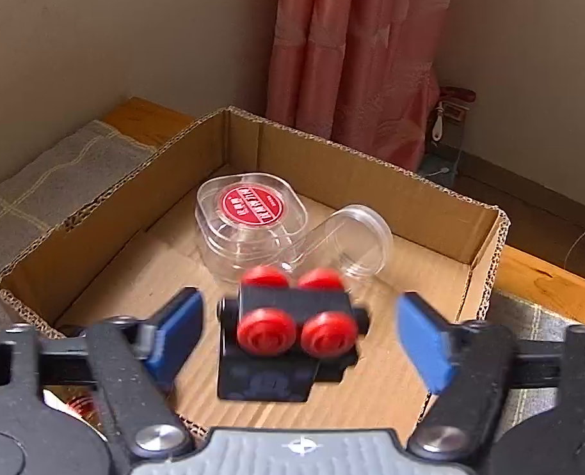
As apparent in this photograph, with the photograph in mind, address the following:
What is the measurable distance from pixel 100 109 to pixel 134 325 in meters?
0.469

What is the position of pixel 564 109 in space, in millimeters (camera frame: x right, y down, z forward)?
(752, -340, 1129)

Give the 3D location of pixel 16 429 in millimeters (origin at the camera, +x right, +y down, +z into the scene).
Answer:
(-38, 28, 55)

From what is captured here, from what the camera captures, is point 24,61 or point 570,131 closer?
point 24,61

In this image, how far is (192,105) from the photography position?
66.2cm

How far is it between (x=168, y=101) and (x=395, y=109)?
0.571 meters

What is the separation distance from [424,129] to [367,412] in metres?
0.926

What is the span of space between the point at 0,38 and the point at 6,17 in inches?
0.76

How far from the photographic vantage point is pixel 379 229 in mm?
326

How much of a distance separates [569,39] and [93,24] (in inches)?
44.52

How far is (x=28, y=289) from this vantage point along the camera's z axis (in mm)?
266

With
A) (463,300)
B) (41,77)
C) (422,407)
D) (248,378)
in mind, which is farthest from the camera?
(41,77)

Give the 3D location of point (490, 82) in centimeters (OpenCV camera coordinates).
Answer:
(55.3, -42.5, 119.7)

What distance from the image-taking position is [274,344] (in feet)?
0.396

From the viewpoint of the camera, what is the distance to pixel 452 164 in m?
1.146

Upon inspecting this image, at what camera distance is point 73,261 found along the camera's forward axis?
0.299m

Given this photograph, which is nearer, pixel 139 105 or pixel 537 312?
pixel 537 312

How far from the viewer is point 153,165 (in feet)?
1.118

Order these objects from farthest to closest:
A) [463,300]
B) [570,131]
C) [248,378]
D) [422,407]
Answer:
[570,131] > [463,300] > [422,407] > [248,378]

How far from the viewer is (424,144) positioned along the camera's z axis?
1.105m

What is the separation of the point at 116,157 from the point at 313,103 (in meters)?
0.385

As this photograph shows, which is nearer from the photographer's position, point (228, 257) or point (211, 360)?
point (211, 360)

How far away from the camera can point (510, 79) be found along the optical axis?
3.806 feet
